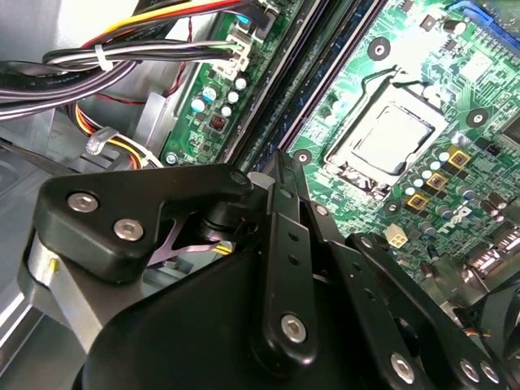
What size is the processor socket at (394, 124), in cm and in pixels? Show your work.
True size ≈ 5.6 cm
Endpoints: (365, 175), (413, 92)
Size in the image = √((413 - 365)² + (175 - 92)²) = 96 px
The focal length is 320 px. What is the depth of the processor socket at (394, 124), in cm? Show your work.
Depth = focal length · true size / size in the image = 320 · 5.6 / 96 = 18.7 cm
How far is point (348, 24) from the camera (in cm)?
15.7
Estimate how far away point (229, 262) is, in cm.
8.2
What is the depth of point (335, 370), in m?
0.066
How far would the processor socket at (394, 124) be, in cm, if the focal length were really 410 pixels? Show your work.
Depth = focal length · true size / size in the image = 410 · 5.6 / 96 = 23.9 cm
